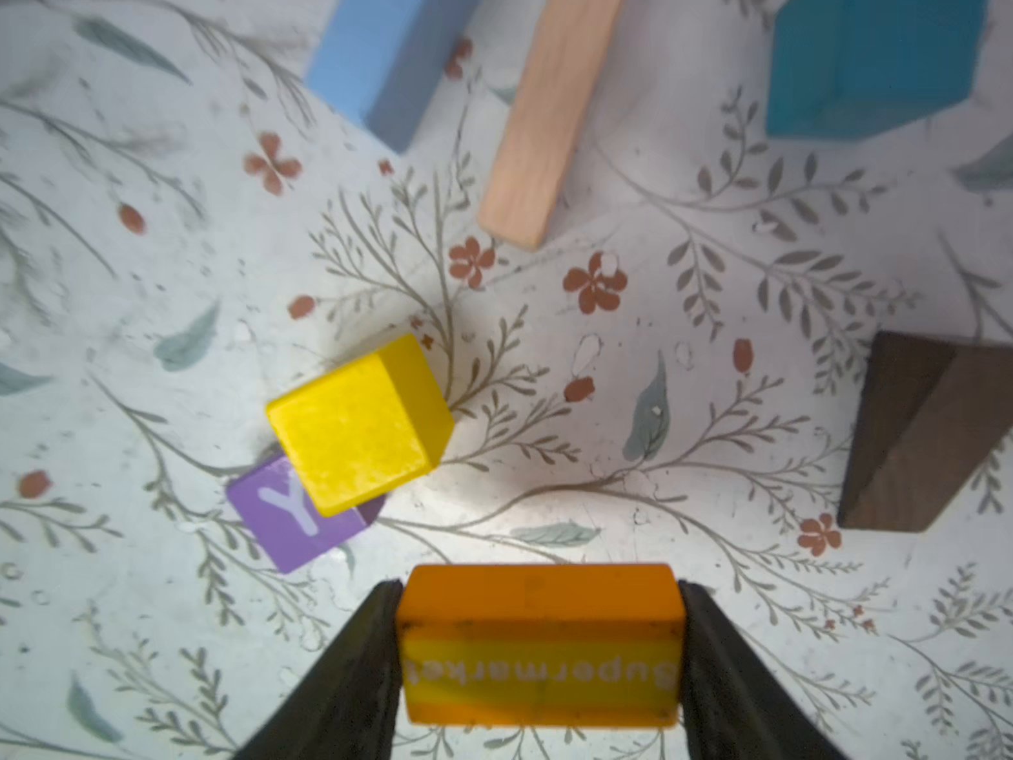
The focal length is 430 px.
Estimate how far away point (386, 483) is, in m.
0.101
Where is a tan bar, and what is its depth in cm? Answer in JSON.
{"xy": [552, 112], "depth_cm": 8.9}
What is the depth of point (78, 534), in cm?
13.5
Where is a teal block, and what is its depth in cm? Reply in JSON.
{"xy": [872, 57], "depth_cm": 8.7}
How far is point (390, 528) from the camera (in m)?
0.137
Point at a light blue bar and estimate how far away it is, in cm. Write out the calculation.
Pixel: (388, 51)
Edge pixels: (332, 15), (441, 68)
Apparent size = √((441 - 332)² + (68 - 15)²) = 121 px
Real size ≈ 2.6 cm
Distance from the camera = focal length × real size / apparent size = 430 × 2.6 / 121 = 9.2 cm
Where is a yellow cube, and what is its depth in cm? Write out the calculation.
Pixel: (359, 424)
Edge pixels: (337, 369), (396, 487)
Apparent size = √((396 - 337)² + (487 - 369)²) = 132 px
Real size ≈ 2.9 cm
Distance from the camera = focal length × real size / apparent size = 430 × 2.9 / 132 = 9.4 cm
